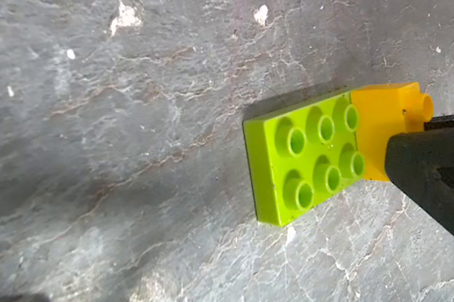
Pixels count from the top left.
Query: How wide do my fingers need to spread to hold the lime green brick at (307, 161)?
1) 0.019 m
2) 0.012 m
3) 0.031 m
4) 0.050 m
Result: 3
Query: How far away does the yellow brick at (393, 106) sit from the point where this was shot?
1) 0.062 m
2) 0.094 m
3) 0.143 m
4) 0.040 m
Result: 3
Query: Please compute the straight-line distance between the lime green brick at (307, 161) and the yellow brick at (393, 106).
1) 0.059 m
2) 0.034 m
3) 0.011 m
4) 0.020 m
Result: 2
